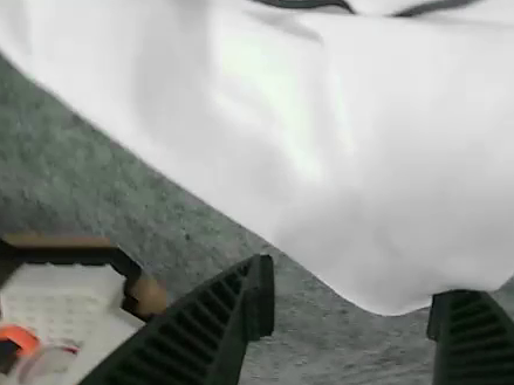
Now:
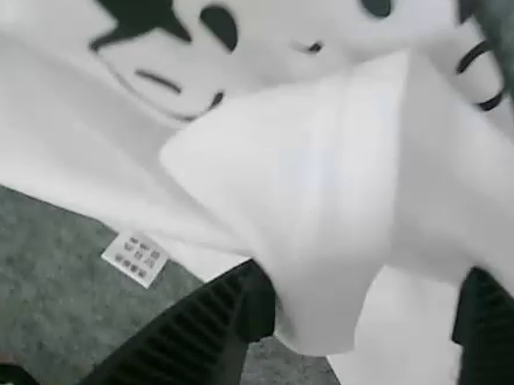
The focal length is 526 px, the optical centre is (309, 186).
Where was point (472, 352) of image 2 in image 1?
on the gripper
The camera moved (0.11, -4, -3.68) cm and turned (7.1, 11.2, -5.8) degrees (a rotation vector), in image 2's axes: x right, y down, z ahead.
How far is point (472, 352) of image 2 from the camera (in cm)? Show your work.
In image 1: it moves with the camera, so can't triangulate
Depth ≈ 9.5 cm
